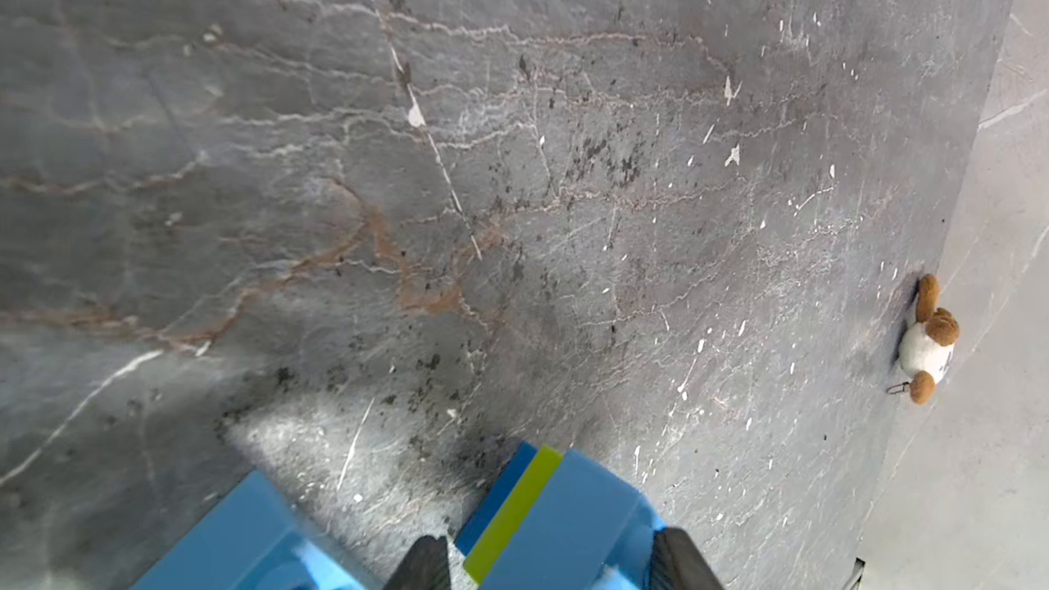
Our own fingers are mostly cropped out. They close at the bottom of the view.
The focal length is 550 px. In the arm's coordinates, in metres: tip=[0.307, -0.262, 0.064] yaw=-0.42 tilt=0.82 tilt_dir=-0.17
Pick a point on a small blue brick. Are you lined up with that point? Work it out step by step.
Small blue brick: at (565, 589)
Spot straight below the gripper: (399, 449)
Error right in the picture: about 0.005 m
Error up in the picture: about -0.009 m
Picture right, in the arm's axes = (cos(yaw), sin(yaw)) = (cos(-0.42), sin(-0.42)) = (0.913, -0.408)
Picture up, in the arm's axes = (-sin(yaw), cos(yaw)) = (0.408, 0.913)
Move = error right * picture right + error up * picture up = 0.005 * (0.913, -0.408) + (-0.009) * (0.408, 0.913) = (0.001, -0.010) m
New position = tip + move = (0.307, -0.262) + (0.001, -0.010) = (0.308, -0.272) m
Distance to move = sqrt(0.001^2 + (-0.010)^2) = 0.010 m
Lined up (within 0.02 m)? 0.010 < 0.02, so yes
